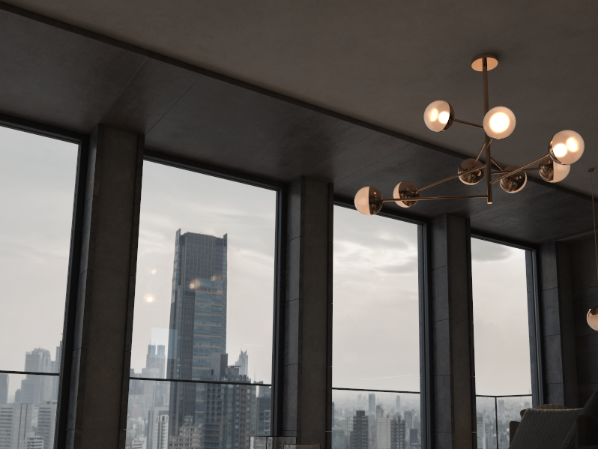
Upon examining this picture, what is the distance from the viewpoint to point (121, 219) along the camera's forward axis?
213 inches

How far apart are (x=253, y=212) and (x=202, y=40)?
88.4 inches

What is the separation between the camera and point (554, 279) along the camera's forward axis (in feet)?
27.0

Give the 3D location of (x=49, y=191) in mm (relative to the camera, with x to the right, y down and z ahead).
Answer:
(-1987, -254, 5431)

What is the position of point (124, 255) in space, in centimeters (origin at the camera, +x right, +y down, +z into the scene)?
(-139, 25, 534)

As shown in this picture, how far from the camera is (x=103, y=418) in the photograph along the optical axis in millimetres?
4919

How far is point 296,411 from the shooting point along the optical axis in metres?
5.78

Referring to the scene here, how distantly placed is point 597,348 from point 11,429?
6548 millimetres

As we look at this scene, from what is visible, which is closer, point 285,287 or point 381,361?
point 285,287

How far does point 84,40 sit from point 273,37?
1186 millimetres

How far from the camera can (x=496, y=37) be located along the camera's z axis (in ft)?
14.1

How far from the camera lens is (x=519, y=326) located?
318 inches

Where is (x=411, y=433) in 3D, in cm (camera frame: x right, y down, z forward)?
(118, 220, 676)

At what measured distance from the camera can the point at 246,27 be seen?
4279mm

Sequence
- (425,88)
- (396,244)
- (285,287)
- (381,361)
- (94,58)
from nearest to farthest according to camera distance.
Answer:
1. (94,58)
2. (425,88)
3. (285,287)
4. (381,361)
5. (396,244)

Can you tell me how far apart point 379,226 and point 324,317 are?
1464 mm

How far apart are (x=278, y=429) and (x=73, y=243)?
7.92 feet

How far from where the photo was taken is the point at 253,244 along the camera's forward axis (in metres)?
6.31

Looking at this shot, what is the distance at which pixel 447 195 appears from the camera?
271 inches

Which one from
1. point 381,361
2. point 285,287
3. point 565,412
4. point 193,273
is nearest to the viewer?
point 565,412

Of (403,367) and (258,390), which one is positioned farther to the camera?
(403,367)

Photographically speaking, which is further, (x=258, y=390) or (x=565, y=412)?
(x=258, y=390)

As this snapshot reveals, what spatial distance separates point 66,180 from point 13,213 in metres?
0.51
